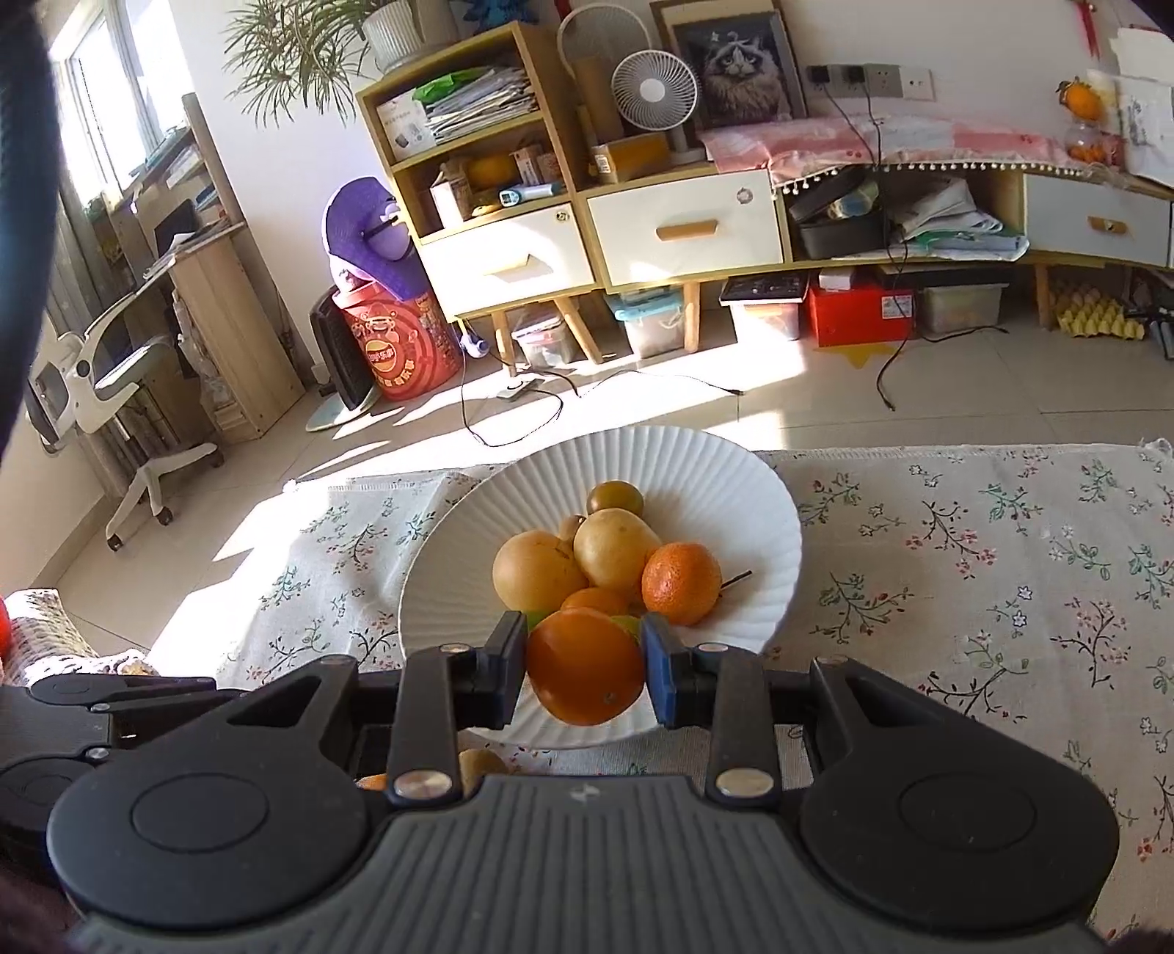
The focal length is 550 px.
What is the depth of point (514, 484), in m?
0.340
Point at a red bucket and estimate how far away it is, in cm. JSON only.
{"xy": [405, 339], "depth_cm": 130.9}
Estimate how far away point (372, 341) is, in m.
1.309
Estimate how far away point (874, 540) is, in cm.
26.4
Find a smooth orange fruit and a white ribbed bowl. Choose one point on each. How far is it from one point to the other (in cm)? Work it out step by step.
Smooth orange fruit: at (682, 574), depth ~ 22.9 cm
White ribbed bowl: at (706, 492), depth ~ 29.4 cm
Offset across the image ~ 4.4 cm
Depth offset = 29.4 - 22.9 = 6.5 cm
Total distance = sqrt(offset across the image**2 + depth offset**2) = sqrt(4.4**2 + 6.5**2) = 7.8 cm
